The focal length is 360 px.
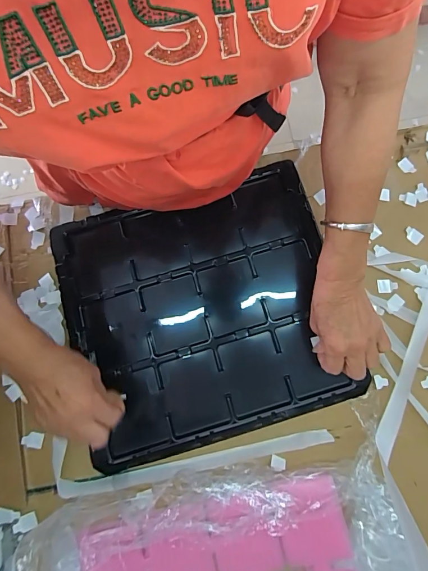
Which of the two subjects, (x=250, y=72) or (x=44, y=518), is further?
(x=44, y=518)

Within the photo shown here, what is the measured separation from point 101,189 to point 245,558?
0.466m

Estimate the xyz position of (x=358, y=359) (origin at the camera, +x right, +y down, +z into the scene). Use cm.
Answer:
(17.0, 8.3, 43.2)

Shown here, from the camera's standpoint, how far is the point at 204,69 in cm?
19.7

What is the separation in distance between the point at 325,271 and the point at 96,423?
12.19 inches

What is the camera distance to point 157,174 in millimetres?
327

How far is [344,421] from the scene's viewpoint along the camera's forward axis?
0.494m

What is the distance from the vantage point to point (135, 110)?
21.6cm

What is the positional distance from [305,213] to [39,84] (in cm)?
39.3

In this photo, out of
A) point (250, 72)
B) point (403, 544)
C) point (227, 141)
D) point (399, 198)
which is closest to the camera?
point (250, 72)

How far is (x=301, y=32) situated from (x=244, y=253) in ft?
1.105

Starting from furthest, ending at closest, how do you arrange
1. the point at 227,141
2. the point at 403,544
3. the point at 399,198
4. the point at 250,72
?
1. the point at 399,198
2. the point at 403,544
3. the point at 227,141
4. the point at 250,72

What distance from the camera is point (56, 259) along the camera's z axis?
521mm

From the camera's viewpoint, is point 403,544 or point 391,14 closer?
point 391,14

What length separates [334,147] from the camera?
339 millimetres

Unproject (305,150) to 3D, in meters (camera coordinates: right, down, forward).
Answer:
(0.138, -0.204, 0.507)

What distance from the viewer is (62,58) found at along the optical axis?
0.174 meters

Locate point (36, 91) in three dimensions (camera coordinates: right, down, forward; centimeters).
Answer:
(-9.5, -10.4, 18.1)

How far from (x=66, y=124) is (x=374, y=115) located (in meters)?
0.263

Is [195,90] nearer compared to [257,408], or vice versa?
[195,90]

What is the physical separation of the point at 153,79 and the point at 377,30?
0.170 meters

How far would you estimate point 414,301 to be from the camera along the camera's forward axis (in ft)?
1.613

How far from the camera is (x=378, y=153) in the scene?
1.064 ft
